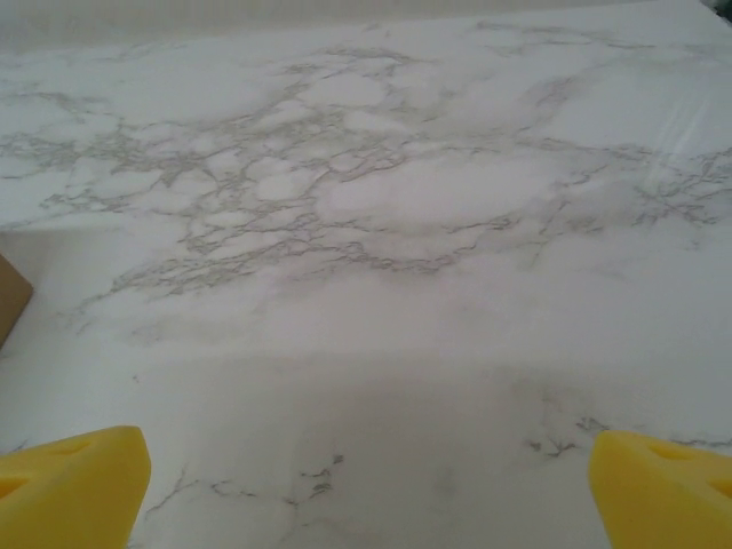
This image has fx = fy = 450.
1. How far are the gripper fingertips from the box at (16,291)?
7.6 inches
